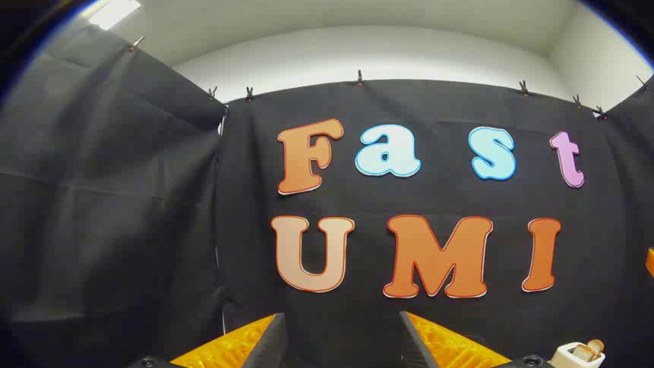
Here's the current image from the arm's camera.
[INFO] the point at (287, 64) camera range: 171.8 cm
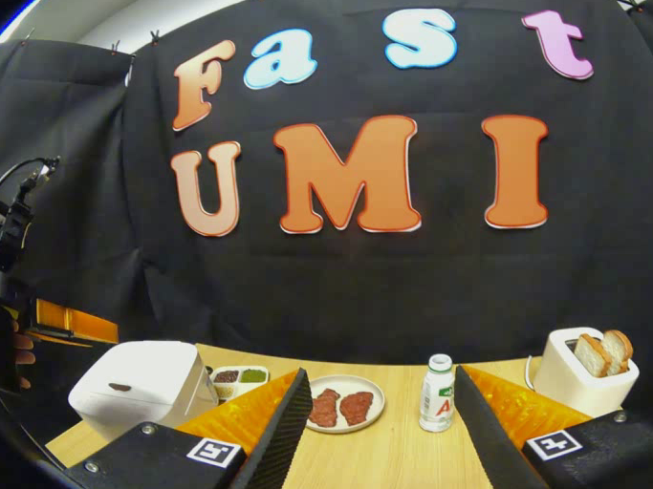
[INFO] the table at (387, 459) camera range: 39.1 cm
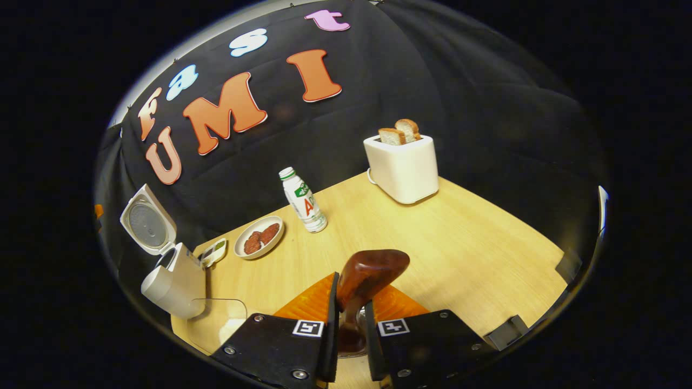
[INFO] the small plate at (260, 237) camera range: 49.2 cm
